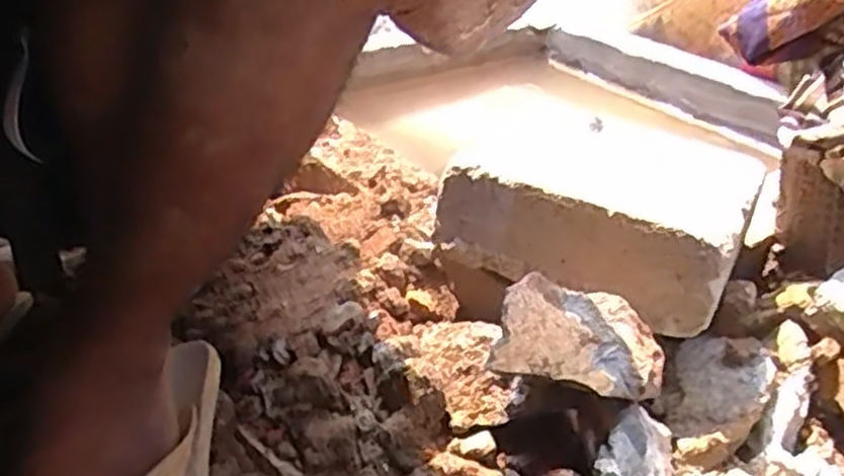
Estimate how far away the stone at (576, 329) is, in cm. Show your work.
Edges: (500, 319), (664, 357)
Actual span ≈ 10.2 cm
Span in pixels = √((664 − 500)² + (357 − 319)²) = 168 px
Focal length ≈ 760 px
Depth = focal length × actual span ÷ span in pixels = 760 × 10.2 ÷ 168 = 46.1 cm
